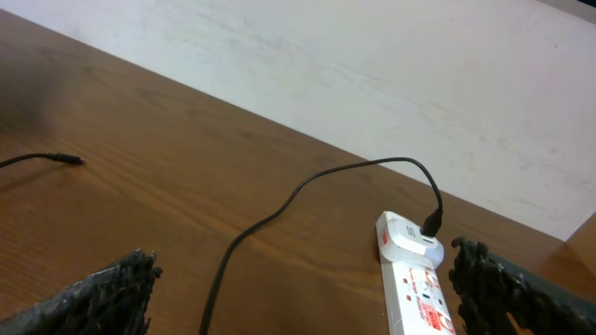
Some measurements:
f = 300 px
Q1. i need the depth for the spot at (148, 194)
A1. 33.5cm.

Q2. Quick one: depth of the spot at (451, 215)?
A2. 52.2cm.

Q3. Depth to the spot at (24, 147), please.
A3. 33.5cm.

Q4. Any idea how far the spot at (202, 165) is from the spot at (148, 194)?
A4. 9.2cm.

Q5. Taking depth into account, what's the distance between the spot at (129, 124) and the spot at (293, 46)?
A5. 30.2cm.

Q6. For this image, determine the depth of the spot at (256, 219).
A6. 35.9cm.

